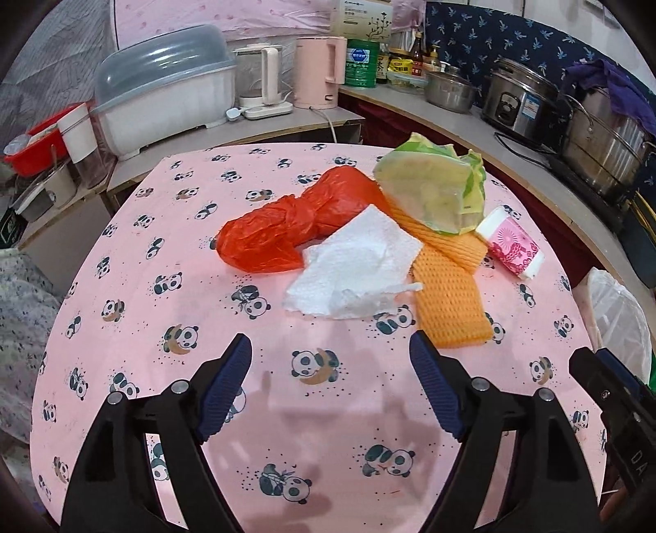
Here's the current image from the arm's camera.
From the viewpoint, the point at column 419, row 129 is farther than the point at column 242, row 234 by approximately 13.8 inches.
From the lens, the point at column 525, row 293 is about 8.8 inches away.
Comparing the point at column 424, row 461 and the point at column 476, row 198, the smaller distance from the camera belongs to the point at column 424, row 461.
